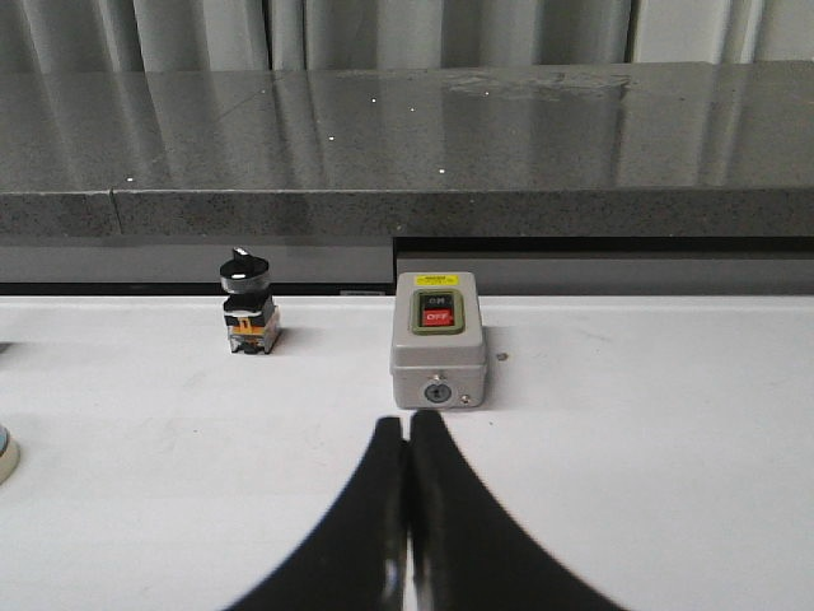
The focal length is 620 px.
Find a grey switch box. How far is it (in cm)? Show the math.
Location: (438, 339)
Edge pixels: (392, 340), (485, 340)
Span in the image = 485 - 392 = 93 px
Physical span ≈ 5.6 cm
Distance from the camera = focal length * physical span / span in the image = 620 * 5.6 / 93 = 37.3 cm
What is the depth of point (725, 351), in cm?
44.6
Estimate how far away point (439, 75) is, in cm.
96.2
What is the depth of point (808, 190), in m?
0.46
